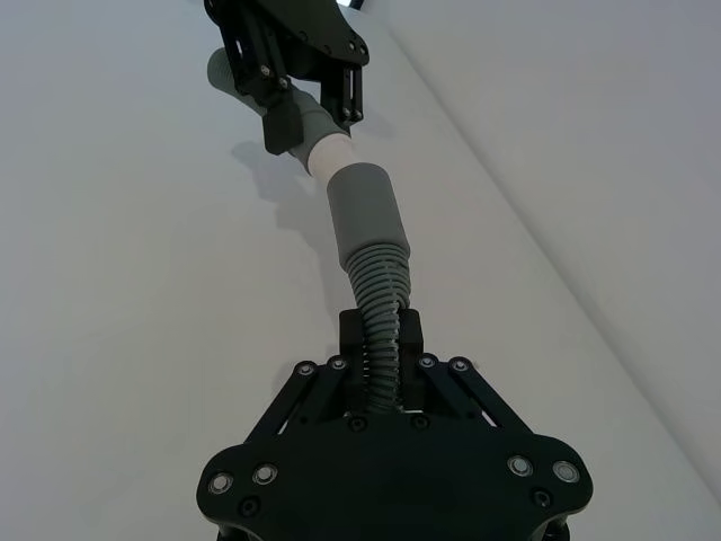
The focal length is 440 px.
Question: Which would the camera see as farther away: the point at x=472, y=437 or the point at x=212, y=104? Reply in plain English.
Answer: The point at x=212, y=104.

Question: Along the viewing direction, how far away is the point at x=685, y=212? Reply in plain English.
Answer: 40.5 centimeters from the camera.

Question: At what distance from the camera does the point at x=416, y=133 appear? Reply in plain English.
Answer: Depth: 54.9 centimeters.

